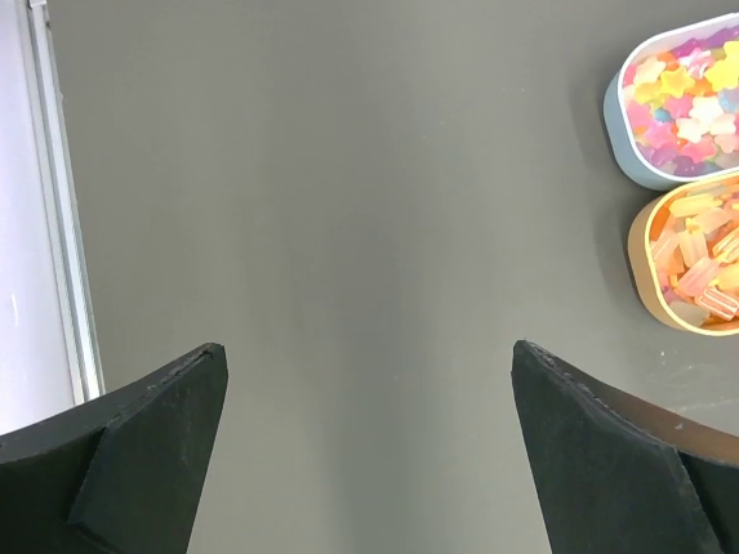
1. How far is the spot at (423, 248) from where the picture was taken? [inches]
16 inches
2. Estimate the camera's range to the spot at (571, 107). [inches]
15 inches
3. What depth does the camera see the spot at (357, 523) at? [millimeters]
393 millimeters
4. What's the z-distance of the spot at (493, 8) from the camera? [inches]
16 inches
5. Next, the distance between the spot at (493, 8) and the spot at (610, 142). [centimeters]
14 centimeters
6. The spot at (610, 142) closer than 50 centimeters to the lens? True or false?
True
